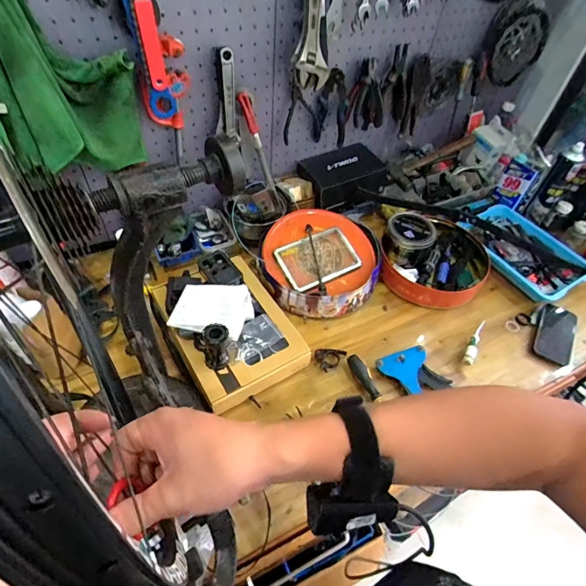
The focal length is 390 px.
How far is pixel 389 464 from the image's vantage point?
27.4cm

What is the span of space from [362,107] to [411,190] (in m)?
0.292

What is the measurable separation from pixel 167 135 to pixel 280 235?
13.24 inches

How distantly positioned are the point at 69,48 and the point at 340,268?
2.219 ft

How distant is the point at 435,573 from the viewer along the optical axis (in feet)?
1.362

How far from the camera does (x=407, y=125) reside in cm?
112.3

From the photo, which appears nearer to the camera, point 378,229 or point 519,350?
point 519,350

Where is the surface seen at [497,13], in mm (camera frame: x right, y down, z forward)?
(504, -688, 949)

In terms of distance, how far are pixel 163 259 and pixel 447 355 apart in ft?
2.341

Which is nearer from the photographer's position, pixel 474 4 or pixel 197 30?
pixel 197 30

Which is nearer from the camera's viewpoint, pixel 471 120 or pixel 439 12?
pixel 439 12

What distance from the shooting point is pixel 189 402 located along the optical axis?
2.423 ft

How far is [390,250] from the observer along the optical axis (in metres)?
1.011

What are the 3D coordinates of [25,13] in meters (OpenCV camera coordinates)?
(-0.410, -0.429, 0.590)

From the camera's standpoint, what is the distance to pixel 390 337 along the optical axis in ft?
2.937

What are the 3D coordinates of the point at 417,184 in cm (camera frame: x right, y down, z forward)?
(38.3, -33.3, 118.2)

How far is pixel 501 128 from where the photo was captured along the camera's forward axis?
1204 mm

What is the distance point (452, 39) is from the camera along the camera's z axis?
3.190ft

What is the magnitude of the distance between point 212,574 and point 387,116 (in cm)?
110.0

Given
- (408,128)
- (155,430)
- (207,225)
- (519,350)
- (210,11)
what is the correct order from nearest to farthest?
(155,430) < (210,11) < (519,350) < (207,225) < (408,128)

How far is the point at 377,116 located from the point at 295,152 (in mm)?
234

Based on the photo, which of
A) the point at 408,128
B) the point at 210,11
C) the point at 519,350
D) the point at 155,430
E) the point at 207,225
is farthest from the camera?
the point at 408,128

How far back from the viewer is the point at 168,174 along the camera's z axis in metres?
0.339
